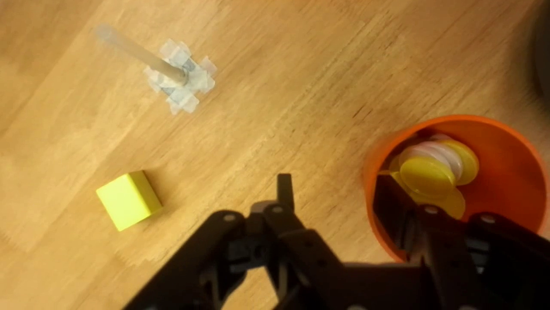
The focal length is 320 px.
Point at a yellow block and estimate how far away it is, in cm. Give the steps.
Position in the image: (129, 200)
Edges: (117, 177), (141, 221)
Size in the image = √((141 - 117)² + (221 - 177)²) = 50 px
Physical size ≈ 3.5 cm
Depth = focal length × physical size / size in the image = 320 × 3.5 / 50 = 22.4 cm
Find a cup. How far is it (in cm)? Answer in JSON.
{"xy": [513, 159], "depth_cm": 14.5}
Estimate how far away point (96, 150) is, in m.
0.250
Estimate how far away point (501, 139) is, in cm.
14.2
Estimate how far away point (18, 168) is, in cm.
26.0
